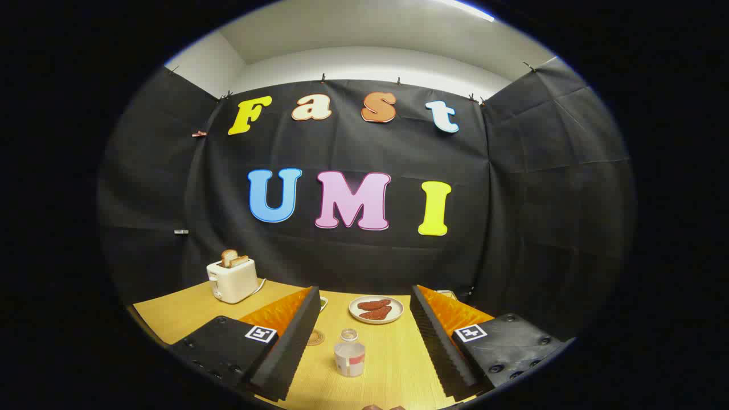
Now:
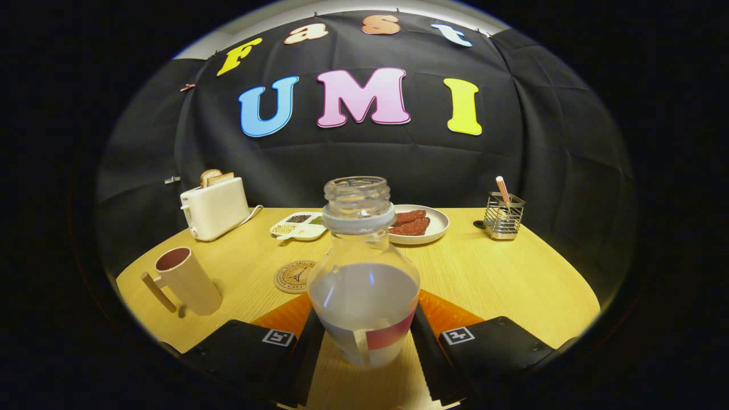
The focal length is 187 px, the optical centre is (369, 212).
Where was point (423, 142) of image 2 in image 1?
[396, 244]
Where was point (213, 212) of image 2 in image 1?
[237, 287]
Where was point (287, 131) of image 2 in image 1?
[290, 222]
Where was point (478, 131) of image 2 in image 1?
[443, 232]
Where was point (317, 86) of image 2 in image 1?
[317, 185]
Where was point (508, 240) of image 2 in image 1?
hidden
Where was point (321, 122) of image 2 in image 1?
[318, 222]
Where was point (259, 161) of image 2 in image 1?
[265, 242]
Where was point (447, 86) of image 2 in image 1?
[424, 190]
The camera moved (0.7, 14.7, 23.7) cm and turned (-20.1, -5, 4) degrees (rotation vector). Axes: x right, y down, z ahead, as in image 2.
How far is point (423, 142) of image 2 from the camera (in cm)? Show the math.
In image 1: (396, 244)
Lens distortion: too large to triangulate
Depth by eye ≈ 61.7 cm
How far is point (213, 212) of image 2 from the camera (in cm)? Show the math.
In image 1: (237, 287)
Lens distortion: too large to triangulate
Depth by eye ≈ 38.8 cm
